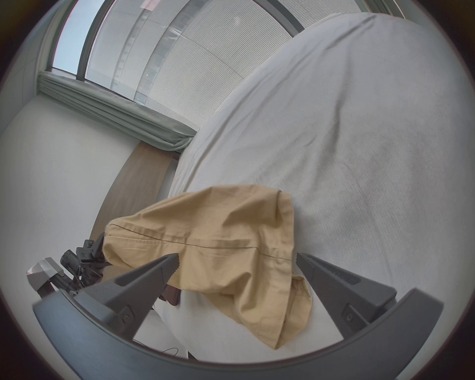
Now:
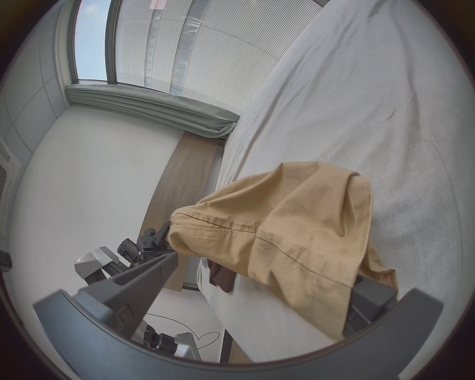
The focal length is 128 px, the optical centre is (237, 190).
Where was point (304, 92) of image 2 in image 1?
[248, 118]
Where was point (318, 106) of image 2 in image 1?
[255, 132]
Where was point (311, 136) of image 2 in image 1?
[245, 159]
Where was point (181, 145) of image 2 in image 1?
[135, 155]
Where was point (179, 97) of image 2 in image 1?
[140, 106]
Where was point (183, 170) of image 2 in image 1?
[134, 182]
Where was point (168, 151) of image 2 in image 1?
[121, 160]
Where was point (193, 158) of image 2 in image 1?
[146, 170]
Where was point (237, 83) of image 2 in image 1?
[198, 100]
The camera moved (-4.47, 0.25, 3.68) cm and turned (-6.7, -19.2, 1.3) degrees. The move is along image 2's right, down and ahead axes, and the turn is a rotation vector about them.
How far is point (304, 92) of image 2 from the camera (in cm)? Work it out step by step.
In image 1: (248, 118)
Lens distortion: too large to triangulate
Depth by eye ≈ 30.0 cm
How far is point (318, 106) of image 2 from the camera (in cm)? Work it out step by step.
In image 1: (255, 132)
Lens distortion: too large to triangulate
Depth by eye ≈ 24.2 cm
